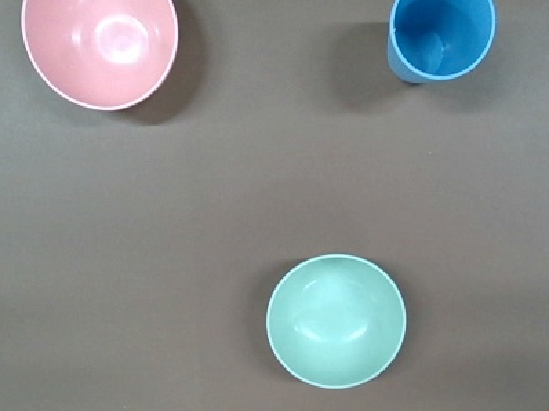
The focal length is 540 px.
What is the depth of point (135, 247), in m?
0.552
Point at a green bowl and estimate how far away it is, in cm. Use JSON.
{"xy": [337, 312], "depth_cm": 56.1}
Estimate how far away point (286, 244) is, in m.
0.555
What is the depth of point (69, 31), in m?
0.488
